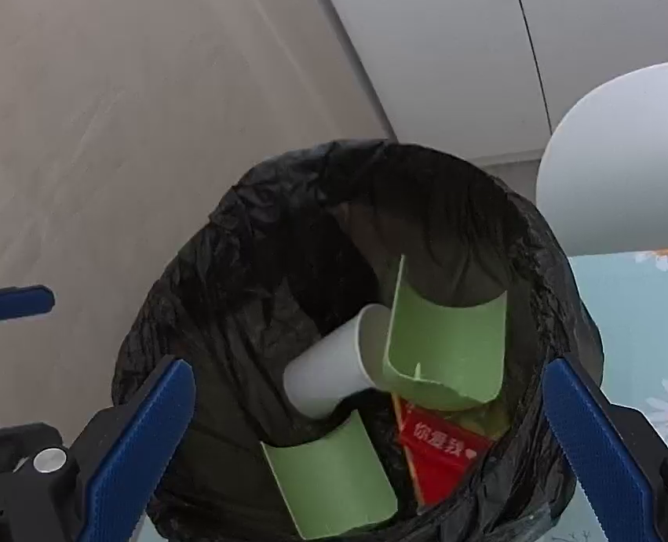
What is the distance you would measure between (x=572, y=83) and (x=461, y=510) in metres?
1.36

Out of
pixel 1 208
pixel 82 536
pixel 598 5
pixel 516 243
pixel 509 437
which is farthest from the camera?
pixel 598 5

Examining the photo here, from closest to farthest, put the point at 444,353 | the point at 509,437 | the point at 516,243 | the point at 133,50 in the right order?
the point at 509,437 → the point at 516,243 → the point at 444,353 → the point at 133,50

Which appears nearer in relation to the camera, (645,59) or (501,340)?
(501,340)

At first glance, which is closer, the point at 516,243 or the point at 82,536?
the point at 82,536

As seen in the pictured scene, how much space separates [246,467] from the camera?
0.31m

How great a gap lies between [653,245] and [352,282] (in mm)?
330

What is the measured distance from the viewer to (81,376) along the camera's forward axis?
1.874ft

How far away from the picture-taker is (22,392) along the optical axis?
49.2cm

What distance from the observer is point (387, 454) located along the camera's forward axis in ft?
1.05

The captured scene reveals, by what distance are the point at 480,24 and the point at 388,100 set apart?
0.39 m

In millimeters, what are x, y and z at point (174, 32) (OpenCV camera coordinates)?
(-276, -397, 716)

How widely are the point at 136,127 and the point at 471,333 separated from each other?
0.59 m

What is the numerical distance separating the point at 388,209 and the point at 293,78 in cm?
82.8

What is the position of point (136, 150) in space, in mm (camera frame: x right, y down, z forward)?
(-297, -174, 665)

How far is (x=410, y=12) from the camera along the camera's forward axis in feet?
3.81

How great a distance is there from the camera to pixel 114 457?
0.257 feet

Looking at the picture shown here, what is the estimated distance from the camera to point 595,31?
1024mm

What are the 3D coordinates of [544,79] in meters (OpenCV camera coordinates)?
(0.595, -0.537, 1.199)

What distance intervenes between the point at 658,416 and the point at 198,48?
843 mm

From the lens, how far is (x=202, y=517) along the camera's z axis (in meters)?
0.22

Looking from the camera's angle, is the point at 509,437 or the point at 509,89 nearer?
the point at 509,437

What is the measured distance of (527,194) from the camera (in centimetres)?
140.2
